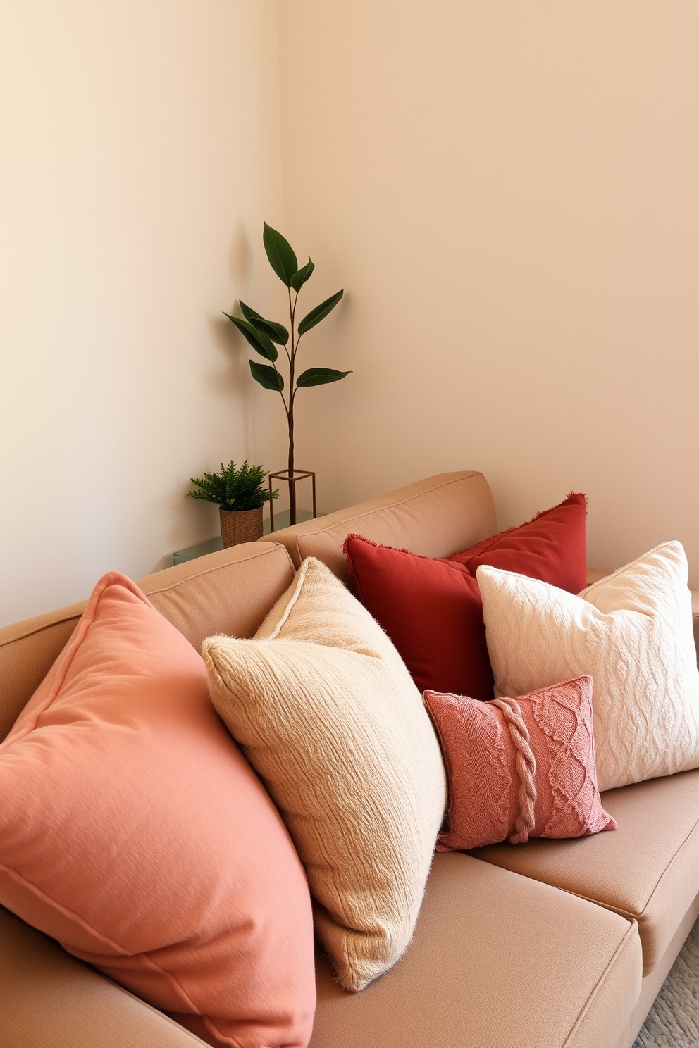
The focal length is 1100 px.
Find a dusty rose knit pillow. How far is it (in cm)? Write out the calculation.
Position in the image: (518, 765)
Edge pixels: (447, 767), (595, 765)
Apparent size = √((595 − 447)² + (767 − 765)²) = 148 px
Real size ≈ 22.4 cm
Distance = focal length × real size ÷ apparent size = 1100 × 22.4 ÷ 148 = 166.5 cm
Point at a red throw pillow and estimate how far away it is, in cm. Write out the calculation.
Position in the image: (454, 592)
Edge pixels: (382, 628), (584, 534)
Apparent size = √((584 − 382)² + (628 − 534)²) = 223 px
Real size ≈ 39.1 cm
Distance = focal length × real size ÷ apparent size = 1100 × 39.1 ÷ 223 = 192.9 cm
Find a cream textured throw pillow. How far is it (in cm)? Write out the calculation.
Position in the image: (337, 762)
Edge pixels: (303, 564), (394, 963)
Apparent size = √((394 − 303)² + (963 − 564)²) = 409 px
Real size ≈ 52.9 cm
Distance = focal length × real size ÷ apparent size = 1100 × 52.9 ÷ 409 = 142.3 cm
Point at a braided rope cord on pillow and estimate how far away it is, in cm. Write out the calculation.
Position in the image: (522, 769)
Edge pixels: (513, 699), (526, 841)
Apparent size = √((526 − 513)² + (841 − 699)²) = 143 px
Real size ≈ 21.7 cm
Distance = focal length × real size ÷ apparent size = 1100 × 21.7 ÷ 143 = 166.9 cm
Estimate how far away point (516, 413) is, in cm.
268.1
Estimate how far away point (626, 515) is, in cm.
257.0
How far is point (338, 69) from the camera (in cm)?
278.0
